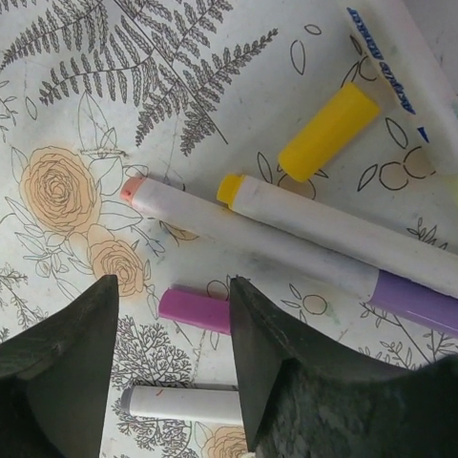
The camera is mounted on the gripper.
[request] Would swinging the camera right bring the yellow cap at (349, 112) closer to the middle of the image?
[reply] yes
[request] If the purple cap at (403, 298) were pushed a little toward the left edge of the frame, would it get farther from the centre?
[reply] no
